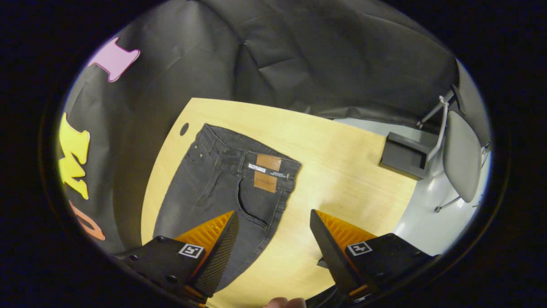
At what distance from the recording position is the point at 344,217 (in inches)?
6.56

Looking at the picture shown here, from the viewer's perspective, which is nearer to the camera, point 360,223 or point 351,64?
point 360,223

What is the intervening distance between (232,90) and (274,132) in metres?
0.531

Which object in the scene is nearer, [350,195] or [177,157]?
[350,195]

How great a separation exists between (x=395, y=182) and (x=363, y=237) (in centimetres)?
13.5

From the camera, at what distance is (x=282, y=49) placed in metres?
0.560

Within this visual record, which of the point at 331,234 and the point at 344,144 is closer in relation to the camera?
the point at 331,234

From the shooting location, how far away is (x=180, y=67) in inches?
16.24

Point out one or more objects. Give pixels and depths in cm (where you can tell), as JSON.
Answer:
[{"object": "bare table", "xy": [344, 168], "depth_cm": 19.6}, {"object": "grey chair", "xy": [462, 155]}, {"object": "dark box", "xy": [403, 155]}, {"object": "waist", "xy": [249, 162]}]

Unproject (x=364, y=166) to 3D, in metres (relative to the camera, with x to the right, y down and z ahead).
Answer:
(0.134, 0.020, 0.184)

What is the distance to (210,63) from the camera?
493 mm

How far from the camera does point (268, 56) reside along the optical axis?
24.12 inches

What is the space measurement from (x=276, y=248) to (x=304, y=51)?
0.865 m

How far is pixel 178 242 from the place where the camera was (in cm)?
6.1

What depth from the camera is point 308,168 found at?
22.1cm

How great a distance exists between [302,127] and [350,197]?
0.519 feet

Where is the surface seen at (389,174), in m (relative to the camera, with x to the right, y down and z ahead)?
(0.168, 0.033, 0.160)

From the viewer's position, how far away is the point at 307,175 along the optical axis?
0.709 feet
